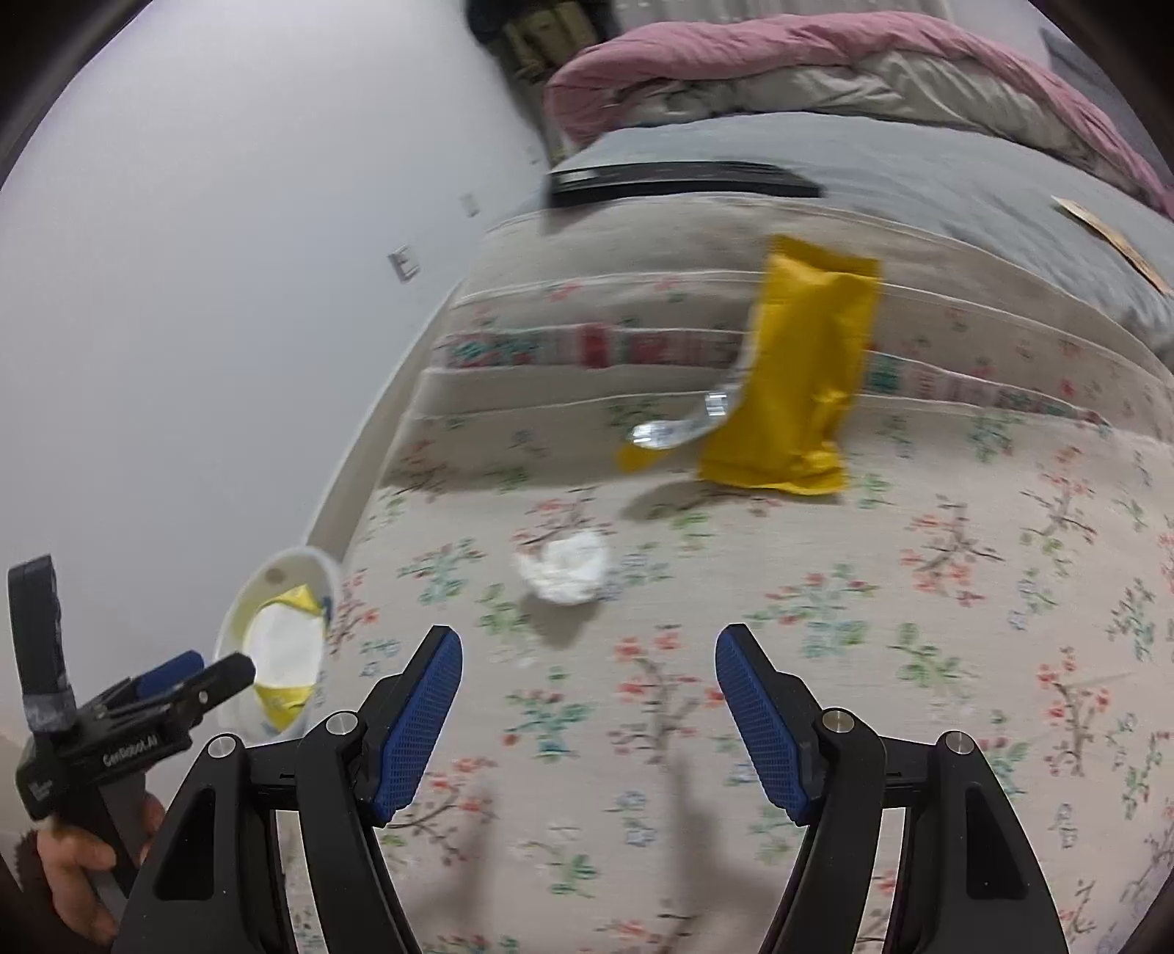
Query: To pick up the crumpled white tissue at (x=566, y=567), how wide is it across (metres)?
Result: Best guess: 0.041 m.
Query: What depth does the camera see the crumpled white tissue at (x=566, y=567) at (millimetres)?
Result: It's roughly 206 mm from the lens.
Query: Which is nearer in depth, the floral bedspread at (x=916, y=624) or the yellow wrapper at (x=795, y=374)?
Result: Should be the floral bedspread.
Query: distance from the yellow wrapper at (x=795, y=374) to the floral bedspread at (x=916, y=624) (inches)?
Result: Looks like 4.9 in.
